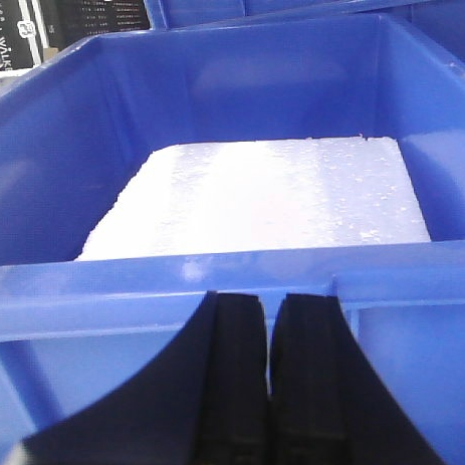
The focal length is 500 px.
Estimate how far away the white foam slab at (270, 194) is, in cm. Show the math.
Actual size ≈ 24.7 cm
Edge pixels: (114, 203), (412, 187)
Size in the image = √((412 - 114)² + (203 - 187)²) = 298 px
Distance = focal length × actual size / size in the image = 500 × 24.7 / 298 = 41.4 cm
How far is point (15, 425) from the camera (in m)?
0.219
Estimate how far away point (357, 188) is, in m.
0.407
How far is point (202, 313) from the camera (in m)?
0.111
